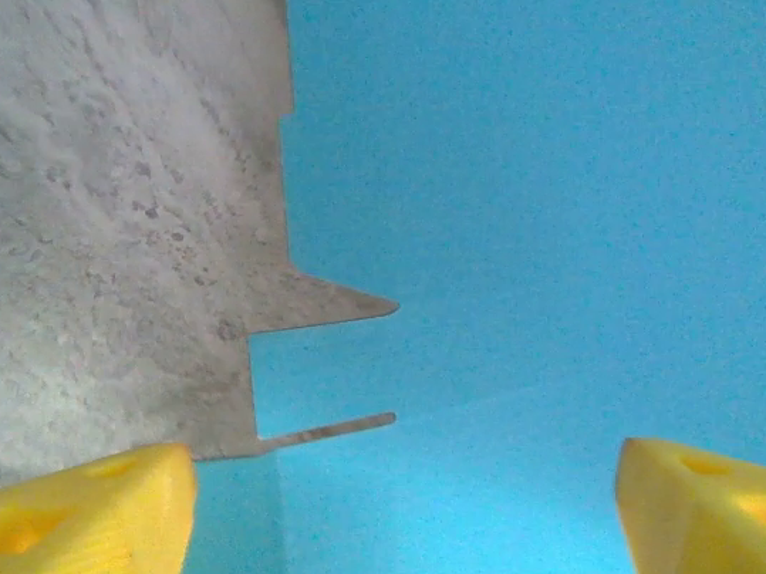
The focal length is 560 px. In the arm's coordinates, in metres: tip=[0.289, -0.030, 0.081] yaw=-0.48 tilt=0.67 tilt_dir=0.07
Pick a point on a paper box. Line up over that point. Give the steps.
Paper box: pixel (545, 206)
Spot straight below the gripper: (257, 367)
Error right in the picture ≈ 0.110 m
Error up in the picture ≈ 0.042 m
Picture right, in the arm's axes = (cos(yaw), sin(yaw)) = (cos(-0.48), sin(-0.48)) = (0.887, -0.462)
Picture up, in the arm's axes = (-sin(yaw), cos(yaw)) = (0.462, 0.887)
Move = error right × picture right + error up × picture up = 0.110 × (0.887, -0.462) + 0.042 × (0.462, 0.887) = (0.117, -0.014) m
New position = tip + move = (0.289, -0.030) + (0.117, -0.014) = (0.406, -0.044) m
Distance to move = √(0.117² + (-0.014)²) = 0.118 m
Lined up already (within 0.02 m)? 0.118 ≥ 0.02, so no
